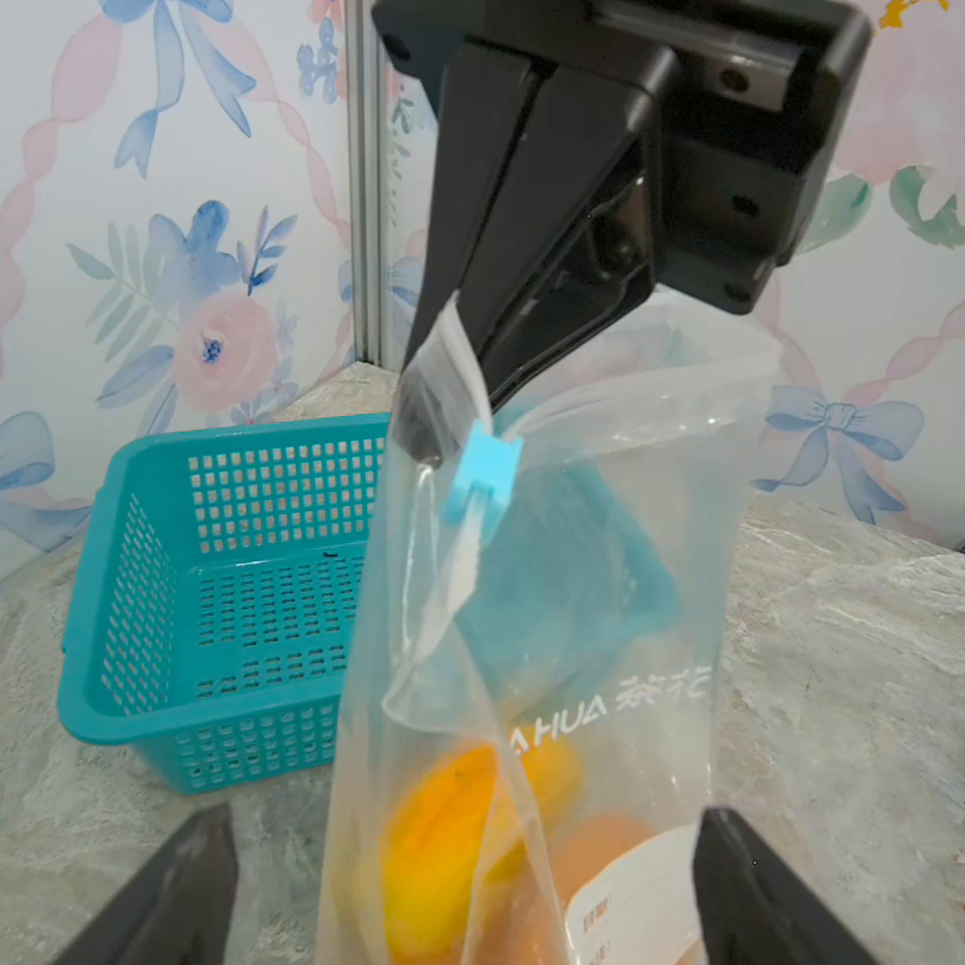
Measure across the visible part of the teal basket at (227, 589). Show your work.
Physical size: about 25.4 cm
Edges: (182, 790), (244, 427)
Size in pixels = sqrt((244 - 182)^2 + (790 - 427)^2) = 368 px
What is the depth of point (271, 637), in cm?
50.8
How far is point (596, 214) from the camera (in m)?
0.139
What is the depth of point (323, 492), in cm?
58.0
